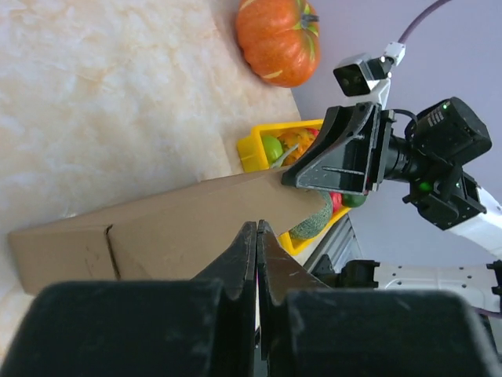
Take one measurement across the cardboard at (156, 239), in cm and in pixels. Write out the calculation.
Actual span ≈ 31.6 cm
Edge pixels: (20, 276), (320, 197)
Span in pixels = √((320 - 20)² + (276 - 197)²) = 310 px
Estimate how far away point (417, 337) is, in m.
0.030
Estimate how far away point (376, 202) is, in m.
0.882
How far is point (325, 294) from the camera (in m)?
0.033
